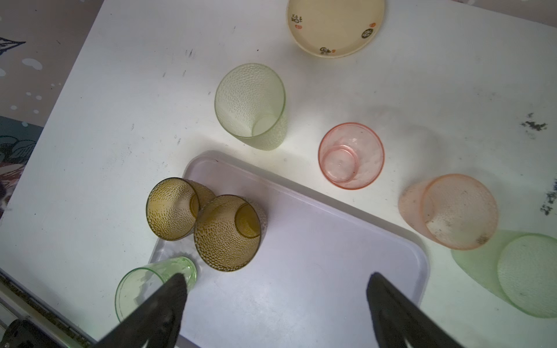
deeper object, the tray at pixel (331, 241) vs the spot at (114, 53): the spot at (114, 53)
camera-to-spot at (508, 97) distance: 27.8 centimeters
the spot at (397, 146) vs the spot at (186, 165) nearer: the spot at (397, 146)
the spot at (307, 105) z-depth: 31.7 centimeters
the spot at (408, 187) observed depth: 28.4 centimeters
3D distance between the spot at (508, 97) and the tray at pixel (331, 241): 31.8 centimeters
